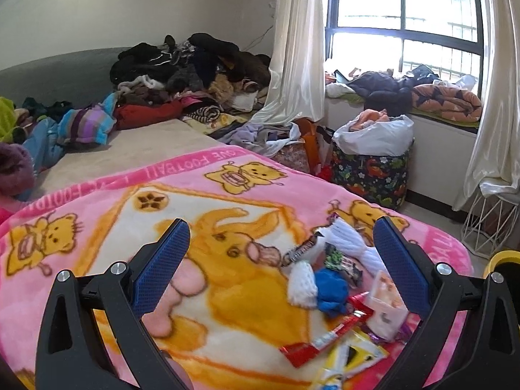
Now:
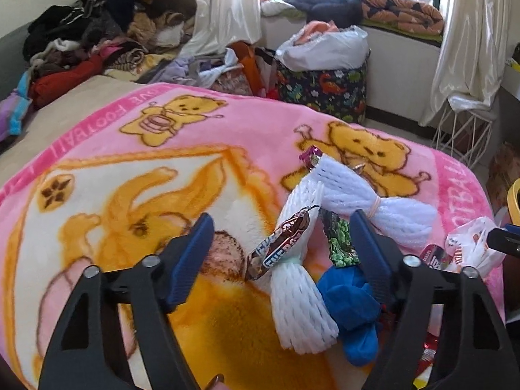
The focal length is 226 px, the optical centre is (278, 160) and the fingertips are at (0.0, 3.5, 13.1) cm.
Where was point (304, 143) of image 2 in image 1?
[332, 211]
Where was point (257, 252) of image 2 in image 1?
[288, 253]
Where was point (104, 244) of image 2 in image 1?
[193, 239]
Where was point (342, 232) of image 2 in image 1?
[335, 256]
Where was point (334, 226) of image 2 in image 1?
[331, 251]
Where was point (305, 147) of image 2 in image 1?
[331, 213]
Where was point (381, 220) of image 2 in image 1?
[363, 258]
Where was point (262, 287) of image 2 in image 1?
[286, 272]
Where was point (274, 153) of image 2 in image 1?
[311, 213]
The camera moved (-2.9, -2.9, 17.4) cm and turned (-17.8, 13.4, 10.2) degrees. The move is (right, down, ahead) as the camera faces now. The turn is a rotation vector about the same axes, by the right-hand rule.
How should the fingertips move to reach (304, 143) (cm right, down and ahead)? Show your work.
Same point in image 1: (332, 211)
Lens distortion: too large to triangulate
Estimated depth ≈ 31.2 cm
Right of the camera = (x − centre x) × depth / focal length = (304 − 278) × 31.2 / 226 = 3.6 cm
Down from the camera = (y − centre y) × depth / focal length = (143 − 160) × 31.2 / 226 = -2.3 cm
Offset = (right, down, depth) − fingertips = (3.6, -2.3, 31.2) − (0.0, 3.5, 13.1) = (3.6, -5.8, 18.1) cm
Would closing now pinch that exact spot? no
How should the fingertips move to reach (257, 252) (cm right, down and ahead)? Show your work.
Same point in image 1: (288, 253)
Lens distortion: too large to triangulate
Estimated depth ≈ 14.7 cm
Right of the camera ≈ -1.5 cm
Down from the camera ≈ 6.4 cm
Offset = (right, down, depth) − fingertips = (-1.5, 6.4, 14.7) − (0.0, 3.5, 13.1) = (-1.5, 2.9, 1.6) cm
Would closing now pinch that exact spot? no
